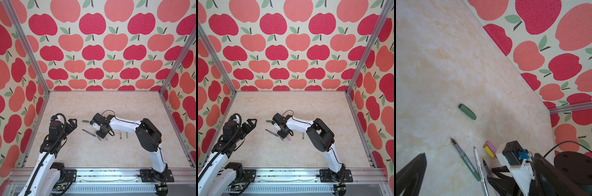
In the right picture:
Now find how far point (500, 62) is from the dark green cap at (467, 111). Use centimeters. 30.6 cm
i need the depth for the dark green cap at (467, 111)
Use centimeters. 27.9 cm
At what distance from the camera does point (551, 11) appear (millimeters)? 448 mm
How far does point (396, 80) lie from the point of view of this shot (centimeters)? 17.9 cm
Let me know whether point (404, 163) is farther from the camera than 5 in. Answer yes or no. yes
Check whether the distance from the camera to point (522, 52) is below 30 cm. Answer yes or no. no
